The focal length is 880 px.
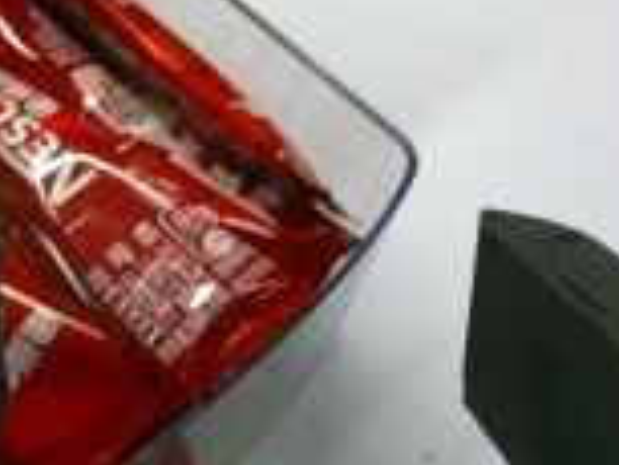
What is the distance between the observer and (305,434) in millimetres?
178

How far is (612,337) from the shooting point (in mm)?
77

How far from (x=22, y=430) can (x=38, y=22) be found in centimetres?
8.0

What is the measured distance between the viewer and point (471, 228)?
8.47 inches

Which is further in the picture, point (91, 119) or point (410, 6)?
point (410, 6)

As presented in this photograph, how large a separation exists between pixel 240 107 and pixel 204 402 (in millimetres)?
49

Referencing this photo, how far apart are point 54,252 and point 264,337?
3.5 centimetres

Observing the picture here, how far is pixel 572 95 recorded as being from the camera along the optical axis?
0.808 ft

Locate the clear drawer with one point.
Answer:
[366, 200]

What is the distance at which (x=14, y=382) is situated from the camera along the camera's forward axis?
12.5cm

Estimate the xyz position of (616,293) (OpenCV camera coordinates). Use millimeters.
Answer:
(27, 5, 83)

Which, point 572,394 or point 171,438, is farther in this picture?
point 171,438

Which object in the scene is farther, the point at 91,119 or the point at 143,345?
the point at 91,119

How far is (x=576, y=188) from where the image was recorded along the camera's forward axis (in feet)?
0.735

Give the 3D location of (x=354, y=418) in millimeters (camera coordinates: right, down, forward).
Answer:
(8, 37, 181)

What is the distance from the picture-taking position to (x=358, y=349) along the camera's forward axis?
0.629 feet

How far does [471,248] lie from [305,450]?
0.212ft

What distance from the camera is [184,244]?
13.2cm
